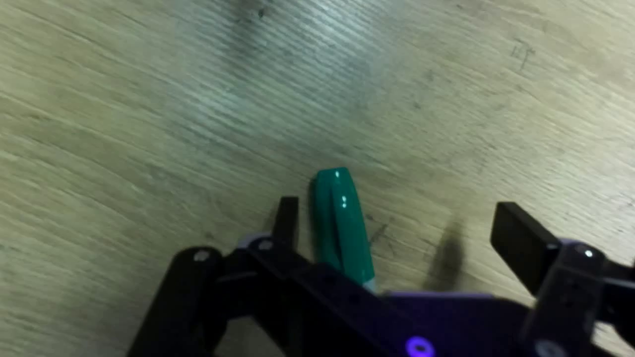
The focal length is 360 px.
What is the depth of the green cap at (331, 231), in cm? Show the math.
Real span: about 2.7 cm
Endpoints: (311, 235), (365, 226)
Span in pixels = sqrt((365 - 311)^2 + (235 - 226)^2) = 55 px
Depth = focal length * real span / span in pixels = 360 * 2.7 / 55 = 17.7 cm
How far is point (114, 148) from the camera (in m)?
0.156
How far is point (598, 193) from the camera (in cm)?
21.4
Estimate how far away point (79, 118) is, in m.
0.154
